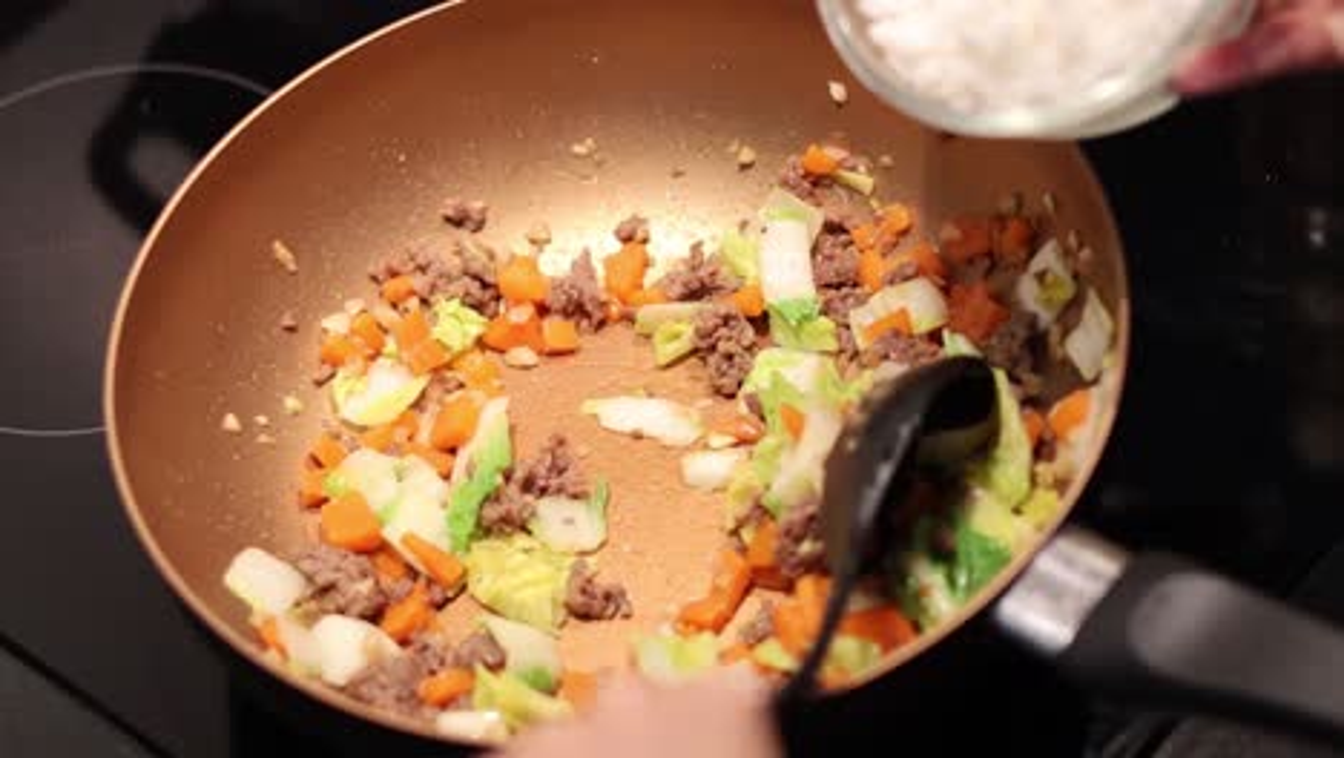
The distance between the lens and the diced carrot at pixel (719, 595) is 26.8 inches.
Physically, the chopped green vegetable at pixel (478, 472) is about 1.7 inches in length.
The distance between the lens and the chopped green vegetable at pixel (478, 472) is 27.8 inches.
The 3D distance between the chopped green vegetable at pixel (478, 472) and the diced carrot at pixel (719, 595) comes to 3.1 inches.
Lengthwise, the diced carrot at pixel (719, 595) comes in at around 0.9 inches.
